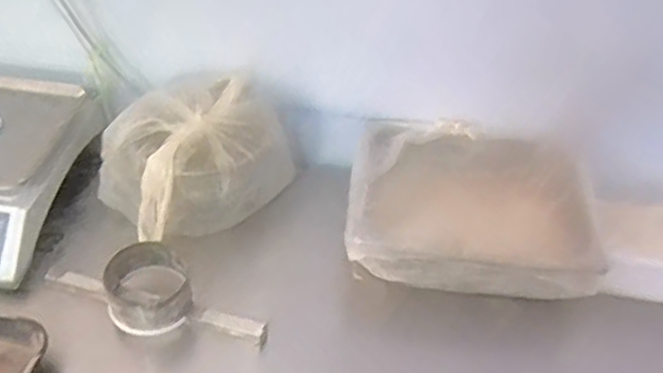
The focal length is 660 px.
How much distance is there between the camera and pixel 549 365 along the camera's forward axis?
2.772ft

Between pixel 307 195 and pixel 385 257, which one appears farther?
pixel 307 195

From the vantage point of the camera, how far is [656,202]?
3.411 ft

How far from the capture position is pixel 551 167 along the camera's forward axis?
3.167 ft

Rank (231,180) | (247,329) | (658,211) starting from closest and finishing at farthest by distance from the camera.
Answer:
1. (247,329)
2. (231,180)
3. (658,211)

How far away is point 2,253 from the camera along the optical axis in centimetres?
83.9

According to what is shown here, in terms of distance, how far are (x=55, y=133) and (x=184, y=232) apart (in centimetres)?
23.2

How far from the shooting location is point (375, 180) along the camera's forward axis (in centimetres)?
93.0

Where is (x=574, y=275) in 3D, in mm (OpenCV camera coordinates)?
(308, 113, 836)

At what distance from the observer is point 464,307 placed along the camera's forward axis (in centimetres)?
89.0

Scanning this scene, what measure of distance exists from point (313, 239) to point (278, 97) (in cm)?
23.0

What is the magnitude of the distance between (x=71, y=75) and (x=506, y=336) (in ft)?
2.391

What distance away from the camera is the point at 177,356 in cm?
84.8

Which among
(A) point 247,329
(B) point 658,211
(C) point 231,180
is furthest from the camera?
(B) point 658,211

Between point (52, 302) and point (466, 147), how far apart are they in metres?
0.621

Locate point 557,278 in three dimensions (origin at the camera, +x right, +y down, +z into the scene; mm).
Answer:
(290, 119, 846)

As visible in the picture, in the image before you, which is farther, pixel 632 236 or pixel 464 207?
pixel 632 236

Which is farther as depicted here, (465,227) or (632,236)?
(632,236)

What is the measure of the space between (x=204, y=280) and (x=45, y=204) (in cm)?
23.9

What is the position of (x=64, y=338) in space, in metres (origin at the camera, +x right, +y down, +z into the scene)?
(-0.341, 0.194, 0.841)

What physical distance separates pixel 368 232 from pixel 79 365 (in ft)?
1.325

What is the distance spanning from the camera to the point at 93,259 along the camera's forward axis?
895 mm

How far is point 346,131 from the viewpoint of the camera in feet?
3.365
